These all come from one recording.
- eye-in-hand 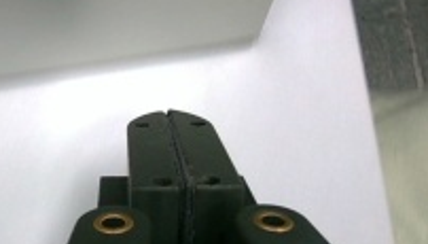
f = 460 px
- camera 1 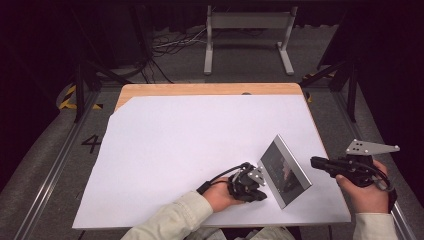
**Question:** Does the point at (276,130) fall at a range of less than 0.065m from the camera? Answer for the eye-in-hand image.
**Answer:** Nope

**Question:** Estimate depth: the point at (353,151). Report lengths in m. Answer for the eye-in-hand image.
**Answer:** Around 0.142m

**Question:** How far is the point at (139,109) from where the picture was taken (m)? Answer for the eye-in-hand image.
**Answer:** Around 0.129m

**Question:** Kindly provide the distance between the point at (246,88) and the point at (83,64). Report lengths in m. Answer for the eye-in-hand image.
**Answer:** Around 0.049m

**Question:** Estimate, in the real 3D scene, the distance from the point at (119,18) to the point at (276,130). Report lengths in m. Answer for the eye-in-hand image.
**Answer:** Around 0.057m

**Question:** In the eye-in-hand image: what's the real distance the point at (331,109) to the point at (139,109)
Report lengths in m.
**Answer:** Around 0.059m

